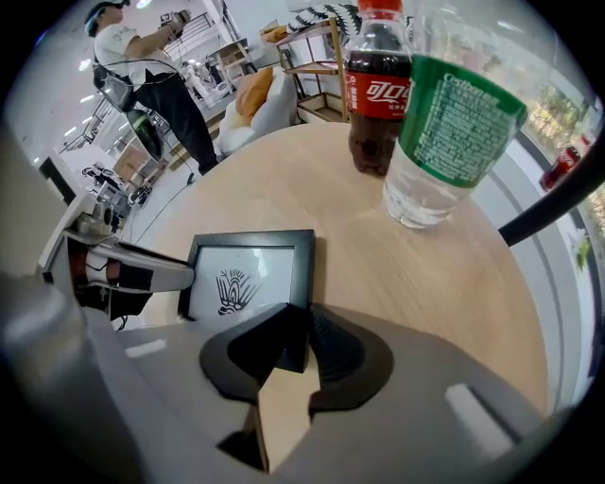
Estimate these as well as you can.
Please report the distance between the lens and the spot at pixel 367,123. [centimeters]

8.8 cm.

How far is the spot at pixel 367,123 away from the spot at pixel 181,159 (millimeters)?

2314 mm.

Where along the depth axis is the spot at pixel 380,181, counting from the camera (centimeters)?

13.5 cm.

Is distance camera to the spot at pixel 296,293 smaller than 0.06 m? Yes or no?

No.

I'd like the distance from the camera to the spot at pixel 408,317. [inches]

3.4 in.

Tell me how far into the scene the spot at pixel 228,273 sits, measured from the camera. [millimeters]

130 mm.

